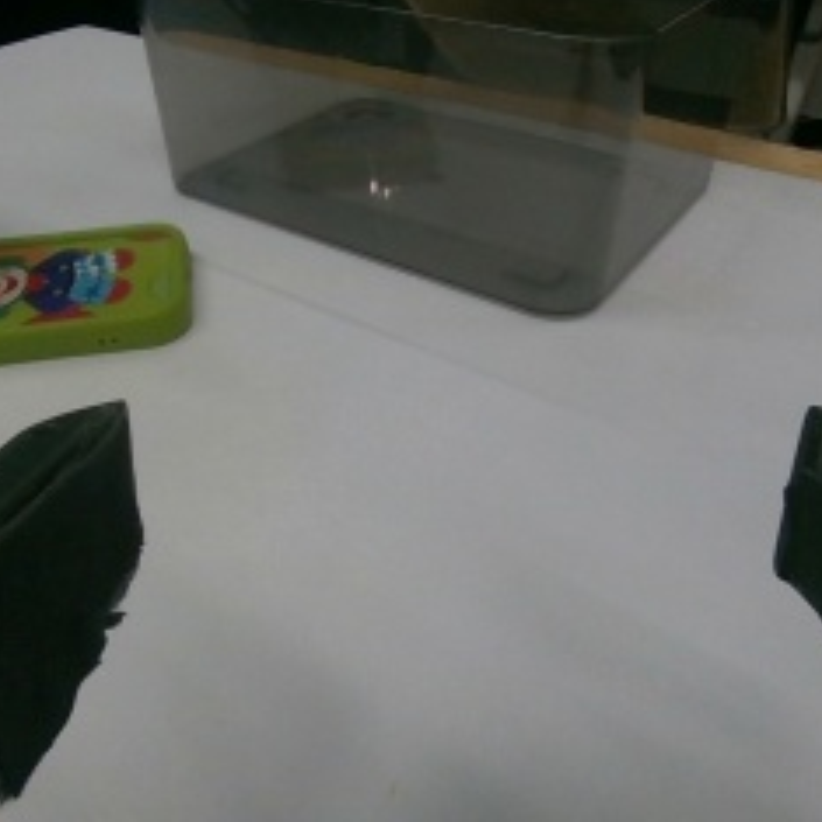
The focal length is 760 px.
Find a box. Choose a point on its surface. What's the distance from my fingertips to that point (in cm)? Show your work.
Where the fingertips would meet: pixel (440, 445), depth ~ 11.2 cm
Box: pixel (411, 117), depth ~ 27.0 cm
Forward = object depth - fingertip depth = 27.0 - 11.2 = 15.8 cm
Right of the fingertips ~ 0.2 cm
Down from the fingertips ~ -10.8 cm
Distance = sqrt(forward**2 + right**2 + down**2) = sqrt(15.8**2 + 0.2**2 + (-10.8)**2) = 19.1 cm
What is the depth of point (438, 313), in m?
0.288
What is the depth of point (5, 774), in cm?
6.4
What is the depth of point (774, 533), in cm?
20.2
